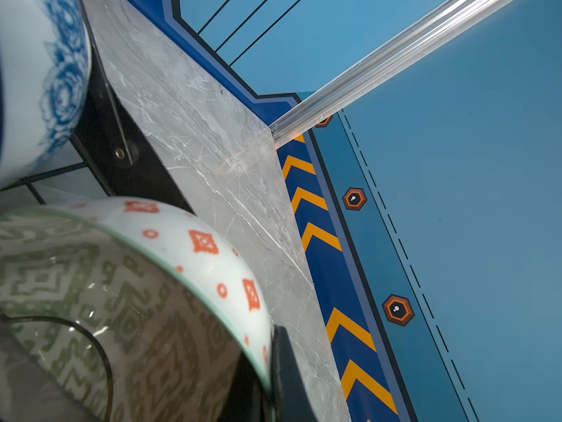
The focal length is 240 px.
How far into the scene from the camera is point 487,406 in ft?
1.147

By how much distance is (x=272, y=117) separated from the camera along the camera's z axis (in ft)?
1.840

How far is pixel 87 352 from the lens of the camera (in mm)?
115

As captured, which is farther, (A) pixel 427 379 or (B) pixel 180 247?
(A) pixel 427 379

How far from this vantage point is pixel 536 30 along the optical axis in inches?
15.30

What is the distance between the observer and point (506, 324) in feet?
1.160

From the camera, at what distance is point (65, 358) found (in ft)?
0.363

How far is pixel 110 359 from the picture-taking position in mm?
119

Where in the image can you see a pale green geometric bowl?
[102, 292]

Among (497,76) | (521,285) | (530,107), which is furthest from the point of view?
(497,76)

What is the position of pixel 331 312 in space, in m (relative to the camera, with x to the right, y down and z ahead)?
(0.096, 0.181, 0.468)

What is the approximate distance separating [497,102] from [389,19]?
0.725ft

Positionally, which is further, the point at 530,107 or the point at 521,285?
the point at 530,107

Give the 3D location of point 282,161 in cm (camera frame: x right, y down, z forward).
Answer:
(0.2, -11.5, 58.4)

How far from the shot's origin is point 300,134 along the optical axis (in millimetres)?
572

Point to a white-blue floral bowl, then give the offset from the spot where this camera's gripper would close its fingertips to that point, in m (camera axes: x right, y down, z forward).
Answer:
(46,91), offset (-0.064, -0.082, -0.029)

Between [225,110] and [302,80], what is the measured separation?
20.7 cm

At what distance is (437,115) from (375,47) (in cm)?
17.3

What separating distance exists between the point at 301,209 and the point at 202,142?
0.297 meters
